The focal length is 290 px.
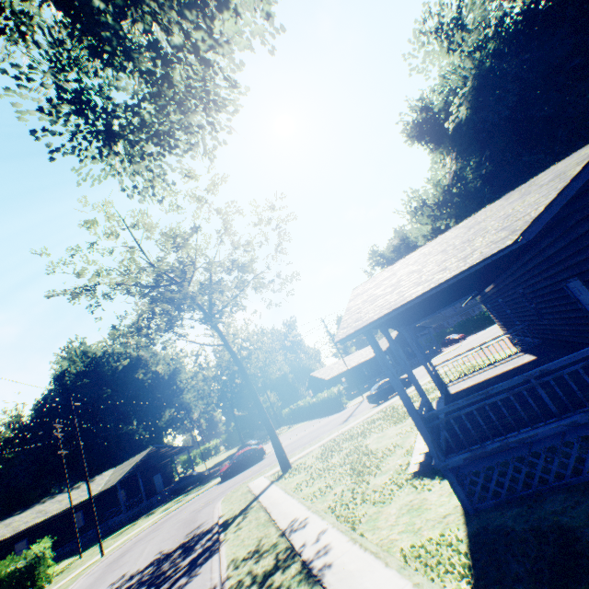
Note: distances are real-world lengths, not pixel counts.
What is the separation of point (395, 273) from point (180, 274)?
42.4ft

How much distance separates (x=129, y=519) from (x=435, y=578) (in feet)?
148

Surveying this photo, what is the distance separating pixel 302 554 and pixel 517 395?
7.51m

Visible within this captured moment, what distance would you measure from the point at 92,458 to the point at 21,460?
32.8 ft

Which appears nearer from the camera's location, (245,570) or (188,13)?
(245,570)

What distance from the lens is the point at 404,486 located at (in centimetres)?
898

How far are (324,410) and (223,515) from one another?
99.1 ft

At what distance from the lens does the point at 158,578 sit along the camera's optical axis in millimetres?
11664

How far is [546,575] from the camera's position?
165 inches

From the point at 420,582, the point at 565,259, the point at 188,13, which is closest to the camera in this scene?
the point at 420,582

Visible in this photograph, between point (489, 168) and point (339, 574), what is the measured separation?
71.3ft

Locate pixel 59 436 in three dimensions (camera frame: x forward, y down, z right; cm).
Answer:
(2820, 1362, -2252)

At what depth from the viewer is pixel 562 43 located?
697 inches

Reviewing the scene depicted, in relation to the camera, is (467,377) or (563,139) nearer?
(467,377)

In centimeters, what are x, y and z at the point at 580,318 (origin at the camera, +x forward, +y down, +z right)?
(870, 72, 844)

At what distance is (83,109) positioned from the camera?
12.6 m

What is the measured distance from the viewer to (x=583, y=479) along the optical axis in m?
5.57

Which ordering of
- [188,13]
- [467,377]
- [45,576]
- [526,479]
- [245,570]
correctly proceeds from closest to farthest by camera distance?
[526,479]
[245,570]
[188,13]
[467,377]
[45,576]

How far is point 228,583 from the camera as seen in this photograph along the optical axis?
823 cm

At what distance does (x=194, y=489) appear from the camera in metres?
33.9

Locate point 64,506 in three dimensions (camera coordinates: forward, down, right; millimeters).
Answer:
(33344, 24018, -25998)

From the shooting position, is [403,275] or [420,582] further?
[403,275]

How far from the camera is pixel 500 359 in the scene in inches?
570
